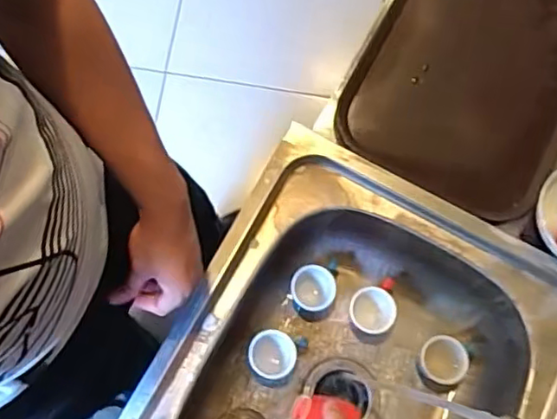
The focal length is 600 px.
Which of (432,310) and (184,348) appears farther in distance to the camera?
(432,310)

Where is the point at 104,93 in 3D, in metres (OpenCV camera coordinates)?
(-0.143, -0.095, 0.485)

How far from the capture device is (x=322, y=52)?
6.308 ft

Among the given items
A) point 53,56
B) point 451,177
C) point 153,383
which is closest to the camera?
point 53,56

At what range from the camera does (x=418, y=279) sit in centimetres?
89.6

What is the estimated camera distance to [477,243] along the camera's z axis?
2.638 feet

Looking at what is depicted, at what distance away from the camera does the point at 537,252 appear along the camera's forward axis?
0.800 meters

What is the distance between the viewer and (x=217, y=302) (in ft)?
2.555

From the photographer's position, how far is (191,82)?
165.0 centimetres

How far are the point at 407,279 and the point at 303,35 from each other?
1221 mm

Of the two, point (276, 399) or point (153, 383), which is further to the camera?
point (276, 399)

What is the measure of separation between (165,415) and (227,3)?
151.6 centimetres

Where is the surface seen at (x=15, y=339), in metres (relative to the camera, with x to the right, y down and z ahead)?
(-0.180, 0.089, 0.408)

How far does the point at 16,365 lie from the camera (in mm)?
436

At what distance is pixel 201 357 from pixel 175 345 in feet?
0.118

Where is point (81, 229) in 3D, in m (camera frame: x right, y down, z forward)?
(-0.145, 0.015, 0.438)

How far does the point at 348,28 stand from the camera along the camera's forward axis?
1.884 metres

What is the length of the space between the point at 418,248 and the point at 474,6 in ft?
1.226

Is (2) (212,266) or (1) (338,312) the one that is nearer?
(2) (212,266)

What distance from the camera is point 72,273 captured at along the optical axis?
0.434 meters

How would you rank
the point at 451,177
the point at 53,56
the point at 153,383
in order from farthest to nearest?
the point at 451,177, the point at 153,383, the point at 53,56

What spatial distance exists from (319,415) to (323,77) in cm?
143.5

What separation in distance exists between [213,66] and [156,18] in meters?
0.257
